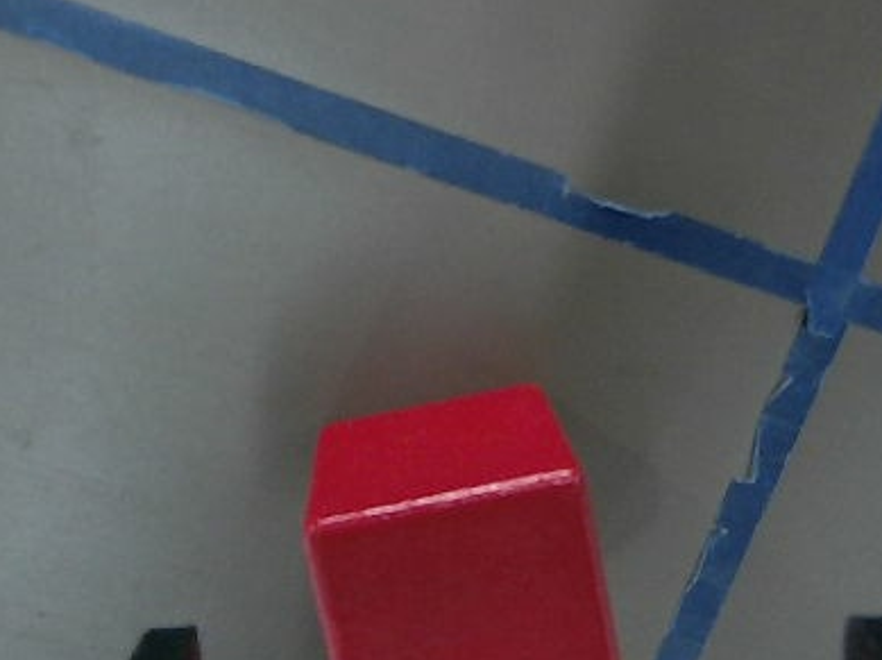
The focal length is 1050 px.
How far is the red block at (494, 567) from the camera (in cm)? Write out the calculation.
Real size ≈ 4.8 cm
Opposite edges: (317, 603), (595, 547)
Size in pixels = sqrt((595 - 317)^2 + (603 - 547)^2) = 284 px
Distance = focal length * real size / size in pixels = 1050 * 4.8 / 284 = 17.7 cm
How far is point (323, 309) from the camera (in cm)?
21.9
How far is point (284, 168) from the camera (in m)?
0.212
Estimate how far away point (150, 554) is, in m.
0.228
